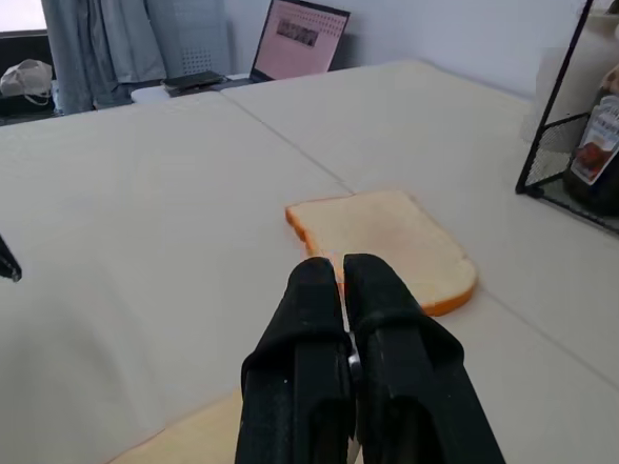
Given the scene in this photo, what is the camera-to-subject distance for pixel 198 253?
30.8cm

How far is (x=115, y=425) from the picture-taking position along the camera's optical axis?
199mm

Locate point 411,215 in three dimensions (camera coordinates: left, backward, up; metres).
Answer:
(-0.082, -0.338, 0.013)

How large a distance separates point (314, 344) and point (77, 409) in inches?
7.72

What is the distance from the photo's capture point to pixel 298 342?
65mm

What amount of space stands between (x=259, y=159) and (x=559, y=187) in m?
0.295

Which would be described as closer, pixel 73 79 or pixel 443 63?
pixel 443 63

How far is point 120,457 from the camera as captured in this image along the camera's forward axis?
186 millimetres

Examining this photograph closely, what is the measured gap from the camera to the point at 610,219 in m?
0.360

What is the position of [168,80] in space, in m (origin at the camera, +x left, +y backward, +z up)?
(0.369, -1.075, 0.398)

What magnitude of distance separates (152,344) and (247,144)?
28.3 cm

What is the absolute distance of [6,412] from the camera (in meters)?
0.200

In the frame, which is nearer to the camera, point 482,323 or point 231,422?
point 231,422

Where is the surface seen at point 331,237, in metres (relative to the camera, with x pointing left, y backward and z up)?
(-0.016, -0.311, -0.004)

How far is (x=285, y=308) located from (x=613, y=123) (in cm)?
37.7

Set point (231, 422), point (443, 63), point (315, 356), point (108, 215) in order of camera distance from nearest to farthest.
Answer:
point (315, 356)
point (231, 422)
point (108, 215)
point (443, 63)

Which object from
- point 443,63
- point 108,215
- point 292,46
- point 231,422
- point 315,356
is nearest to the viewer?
point 315,356

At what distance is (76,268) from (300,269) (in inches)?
10.20

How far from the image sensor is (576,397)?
8.92 inches

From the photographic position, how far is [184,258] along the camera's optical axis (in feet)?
0.989

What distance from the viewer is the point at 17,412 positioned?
200 mm

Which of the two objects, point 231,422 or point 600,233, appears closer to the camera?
point 231,422

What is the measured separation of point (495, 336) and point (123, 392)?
21.7 cm
